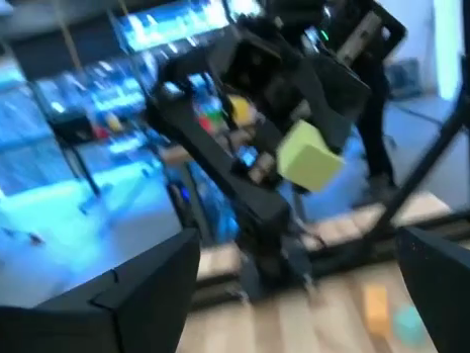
- The orange block near x=377, y=306 closer than 640 mm to the fingertips? Reply YES or NO.
= YES
- The green block near x=309, y=166 closer than 200 mm to the fingertips? Reply YES or NO.
= YES
